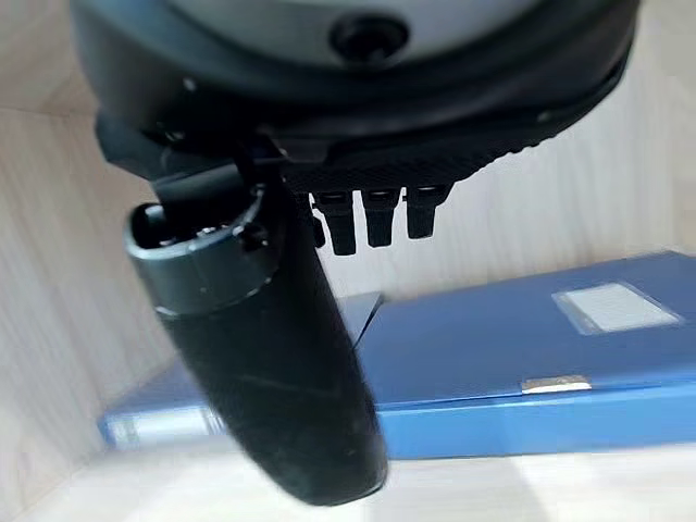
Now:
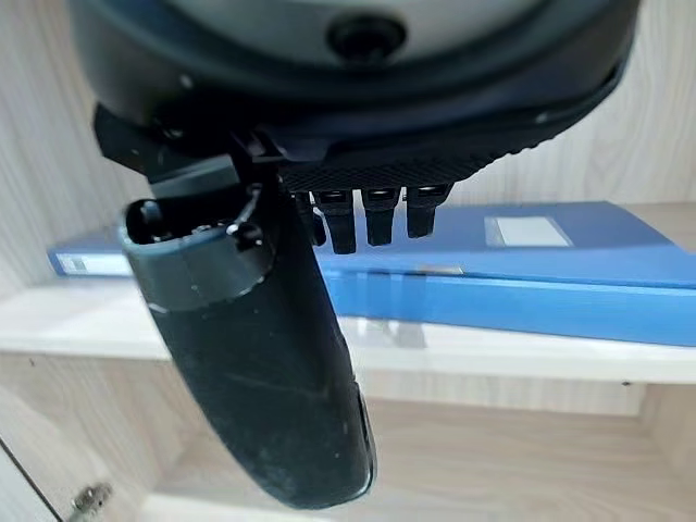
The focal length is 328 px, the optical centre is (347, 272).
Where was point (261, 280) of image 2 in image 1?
on the gripper
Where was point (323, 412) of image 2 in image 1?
on the gripper
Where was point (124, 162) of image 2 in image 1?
on the gripper
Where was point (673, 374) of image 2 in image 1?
out of view
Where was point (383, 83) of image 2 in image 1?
on the gripper
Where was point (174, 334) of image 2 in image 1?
on the gripper
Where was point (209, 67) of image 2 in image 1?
on the gripper
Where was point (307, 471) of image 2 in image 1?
on the gripper
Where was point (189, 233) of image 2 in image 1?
on the gripper
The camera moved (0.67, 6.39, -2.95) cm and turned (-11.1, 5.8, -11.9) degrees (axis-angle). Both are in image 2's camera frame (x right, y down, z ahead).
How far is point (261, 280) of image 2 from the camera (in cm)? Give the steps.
Match in image 1: it moves with the camera, so can't triangulate
Depth by eye ≈ 5.8 cm
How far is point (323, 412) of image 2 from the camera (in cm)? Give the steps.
Match in image 1: it moves with the camera, so can't triangulate
Depth by eye ≈ 7.3 cm
